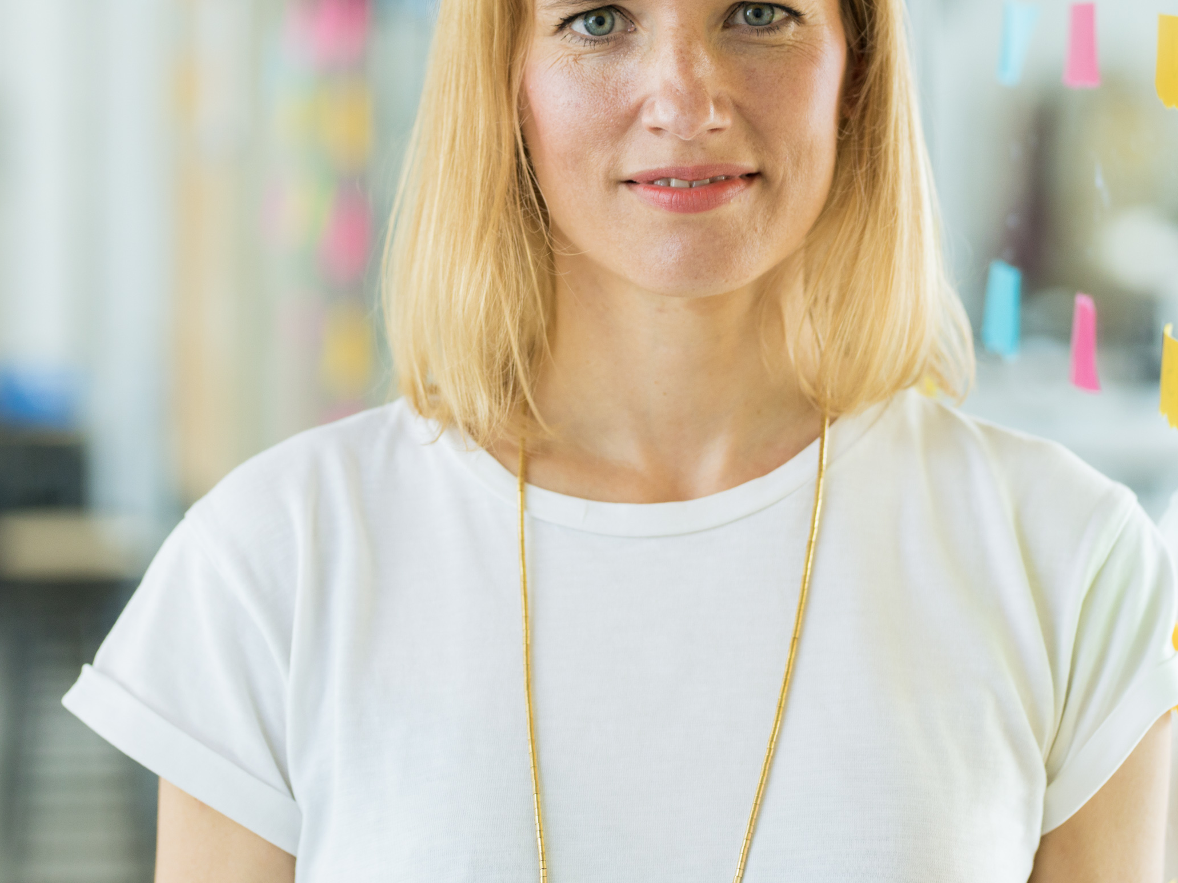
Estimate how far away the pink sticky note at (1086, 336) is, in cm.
194.8
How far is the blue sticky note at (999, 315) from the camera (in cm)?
205.5
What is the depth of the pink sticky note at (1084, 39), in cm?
193.6
